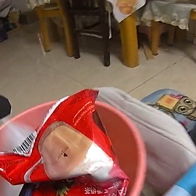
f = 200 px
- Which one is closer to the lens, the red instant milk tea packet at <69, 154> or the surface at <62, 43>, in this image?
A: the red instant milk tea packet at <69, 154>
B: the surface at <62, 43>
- A
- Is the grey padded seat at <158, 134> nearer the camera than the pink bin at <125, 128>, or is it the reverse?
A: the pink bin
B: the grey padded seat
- A
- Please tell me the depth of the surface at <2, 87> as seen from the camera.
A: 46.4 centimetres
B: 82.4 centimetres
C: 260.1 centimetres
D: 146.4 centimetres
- D
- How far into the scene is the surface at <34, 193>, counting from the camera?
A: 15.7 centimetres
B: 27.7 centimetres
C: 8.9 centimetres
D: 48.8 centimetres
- C
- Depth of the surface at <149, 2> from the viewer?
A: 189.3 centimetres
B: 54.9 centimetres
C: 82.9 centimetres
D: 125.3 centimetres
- D
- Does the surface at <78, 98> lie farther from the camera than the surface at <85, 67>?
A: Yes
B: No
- B
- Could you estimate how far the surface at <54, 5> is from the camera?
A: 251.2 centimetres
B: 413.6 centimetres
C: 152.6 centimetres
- C
